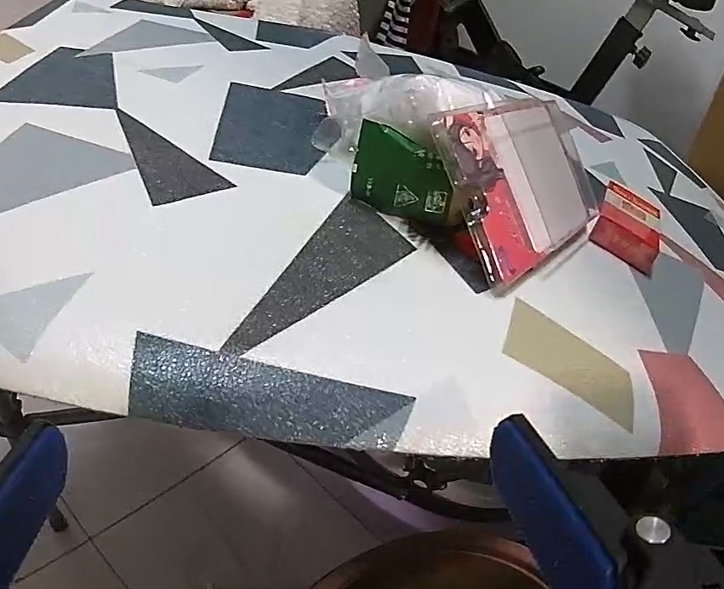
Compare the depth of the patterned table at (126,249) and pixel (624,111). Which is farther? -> pixel (624,111)
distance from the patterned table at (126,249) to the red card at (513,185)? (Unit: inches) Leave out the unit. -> 9.0
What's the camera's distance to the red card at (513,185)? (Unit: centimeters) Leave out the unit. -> 31.2
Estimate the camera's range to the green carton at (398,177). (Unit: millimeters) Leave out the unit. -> 303
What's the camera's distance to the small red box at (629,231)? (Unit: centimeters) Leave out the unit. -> 35.9
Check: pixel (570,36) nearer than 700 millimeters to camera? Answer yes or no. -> no
